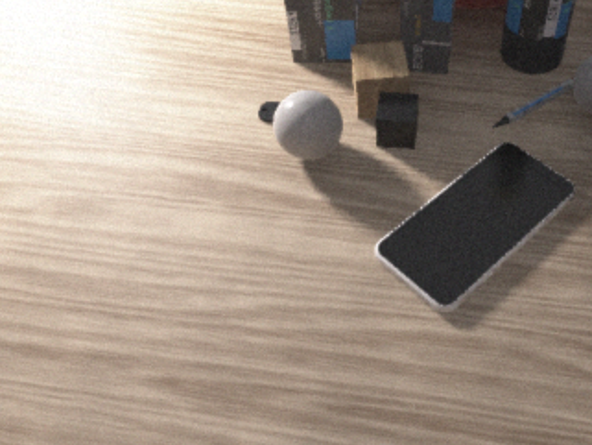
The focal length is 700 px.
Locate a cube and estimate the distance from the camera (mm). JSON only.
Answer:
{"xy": [397, 120], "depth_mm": 566}

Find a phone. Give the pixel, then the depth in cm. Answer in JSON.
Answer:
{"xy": [474, 226], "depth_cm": 52.5}

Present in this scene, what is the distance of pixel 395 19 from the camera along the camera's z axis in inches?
27.37

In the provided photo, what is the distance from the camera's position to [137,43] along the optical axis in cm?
71.0

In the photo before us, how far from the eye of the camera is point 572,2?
22.55 inches

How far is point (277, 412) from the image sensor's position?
468mm

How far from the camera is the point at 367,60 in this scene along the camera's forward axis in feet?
1.952
